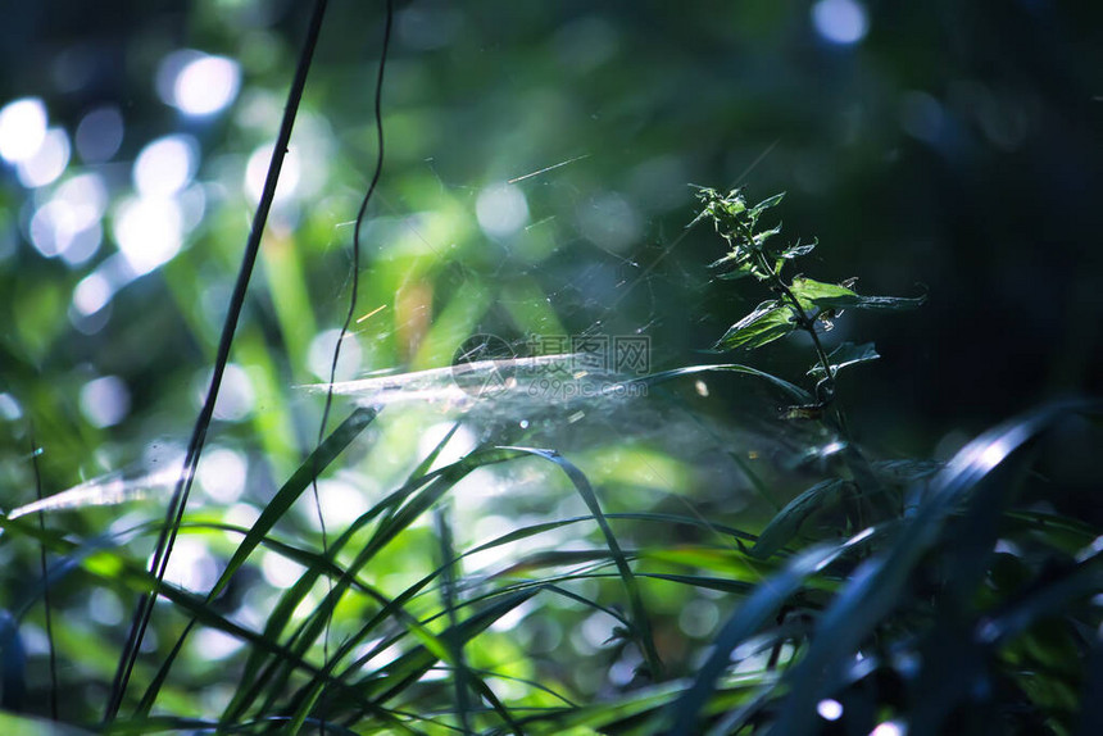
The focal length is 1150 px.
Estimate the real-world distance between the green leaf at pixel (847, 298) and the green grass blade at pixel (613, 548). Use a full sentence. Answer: From the green leaf at pixel (847, 298) to the green grass blade at pixel (613, 548) it is 13.3 cm.
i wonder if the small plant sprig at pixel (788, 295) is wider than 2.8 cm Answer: Yes.
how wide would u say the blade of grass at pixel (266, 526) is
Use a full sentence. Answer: To fit around the blade of grass at pixel (266, 526), the fingers should spread 0.6 cm.
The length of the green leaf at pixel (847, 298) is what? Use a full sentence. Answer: Lengthwise, the green leaf at pixel (847, 298) comes in at around 5.2 cm.
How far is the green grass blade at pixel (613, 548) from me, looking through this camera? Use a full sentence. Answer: From where the picture was taken, the green grass blade at pixel (613, 548) is about 43.6 cm away.
